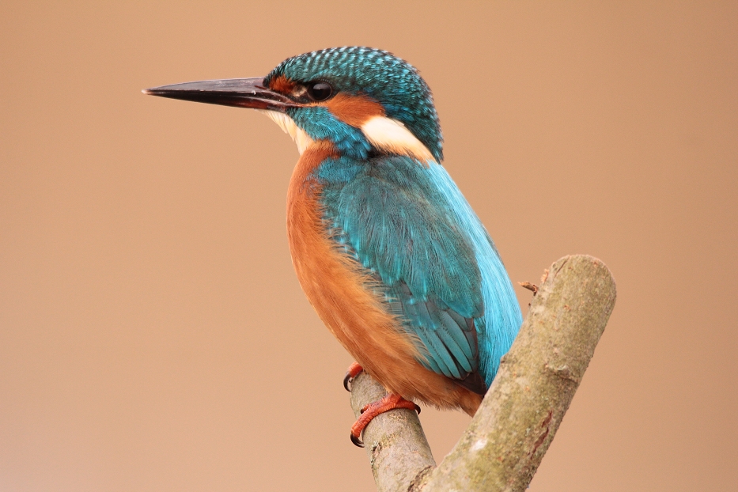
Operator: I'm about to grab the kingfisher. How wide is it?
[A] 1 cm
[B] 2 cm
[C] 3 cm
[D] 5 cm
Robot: [D]
